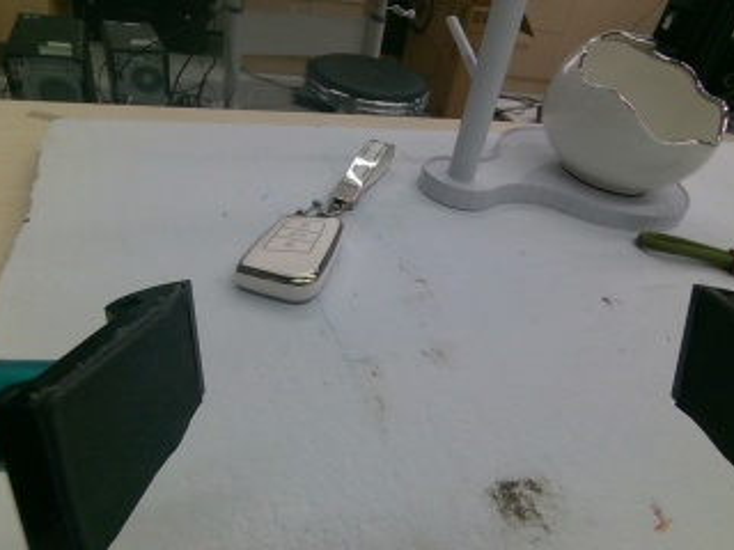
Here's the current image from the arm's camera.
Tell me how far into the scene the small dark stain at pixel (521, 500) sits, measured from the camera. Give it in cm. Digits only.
18.0
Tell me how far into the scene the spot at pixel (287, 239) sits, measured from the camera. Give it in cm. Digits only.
26.1
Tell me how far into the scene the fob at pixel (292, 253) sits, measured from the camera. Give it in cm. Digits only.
25.1
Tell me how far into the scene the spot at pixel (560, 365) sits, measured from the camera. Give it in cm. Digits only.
24.2
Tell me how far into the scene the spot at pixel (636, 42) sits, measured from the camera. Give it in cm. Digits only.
37.9
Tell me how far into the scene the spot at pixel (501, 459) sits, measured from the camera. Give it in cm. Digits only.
19.3
